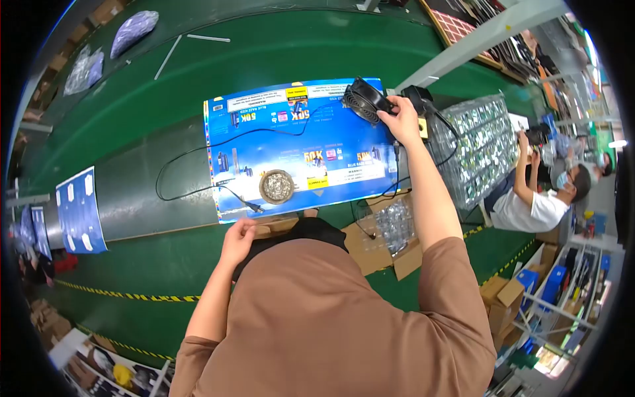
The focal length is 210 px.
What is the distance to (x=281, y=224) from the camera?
3.484 ft

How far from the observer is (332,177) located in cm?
57.8

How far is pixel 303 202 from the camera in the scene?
1.870ft

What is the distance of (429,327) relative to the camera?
0.587 ft

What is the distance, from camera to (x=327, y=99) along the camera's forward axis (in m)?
0.55

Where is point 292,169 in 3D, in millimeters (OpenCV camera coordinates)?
(-74, -77, 564)

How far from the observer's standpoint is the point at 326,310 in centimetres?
23.6

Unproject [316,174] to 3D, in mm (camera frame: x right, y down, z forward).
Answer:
(-8, -65, 572)

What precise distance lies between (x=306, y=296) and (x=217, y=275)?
0.21 metres

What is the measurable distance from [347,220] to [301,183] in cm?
74.1

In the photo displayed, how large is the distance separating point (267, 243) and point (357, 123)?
1.380ft

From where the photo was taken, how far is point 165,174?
1.632 feet

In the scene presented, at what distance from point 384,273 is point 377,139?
1099 millimetres

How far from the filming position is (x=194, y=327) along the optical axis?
0.28 meters

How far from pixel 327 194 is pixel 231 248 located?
30.6cm

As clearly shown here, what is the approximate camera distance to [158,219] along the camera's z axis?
52.0 centimetres

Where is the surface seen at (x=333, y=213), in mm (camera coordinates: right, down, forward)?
(86, 97, 1233)

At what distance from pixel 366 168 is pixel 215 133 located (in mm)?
456
